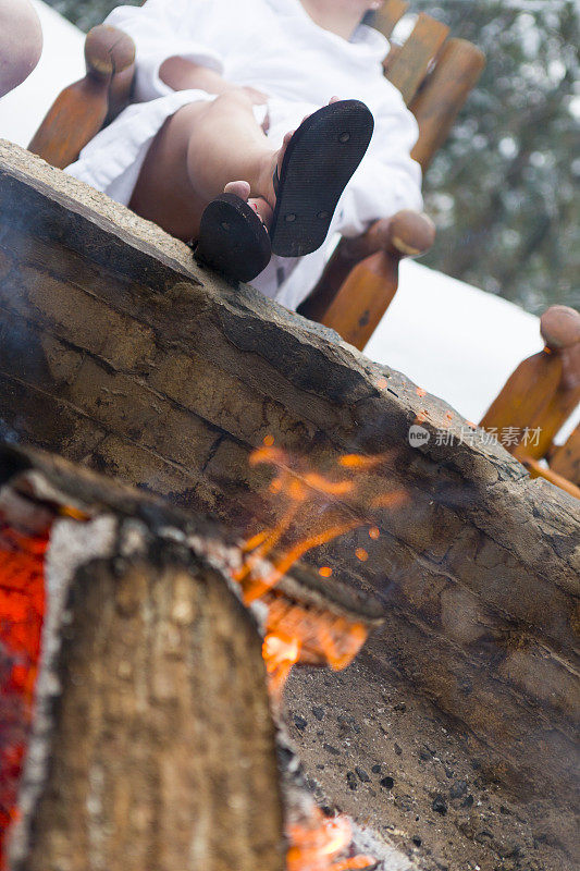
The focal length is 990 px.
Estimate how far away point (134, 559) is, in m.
1.016
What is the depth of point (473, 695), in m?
1.609
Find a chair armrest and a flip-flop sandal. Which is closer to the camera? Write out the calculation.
Chair armrest: pixel (87, 97), depth ≈ 178.9 cm
Flip-flop sandal: pixel (318, 174), depth ≈ 144.4 cm
Comparison: 144.4 < 178.9
Answer: flip-flop sandal
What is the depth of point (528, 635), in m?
1.583
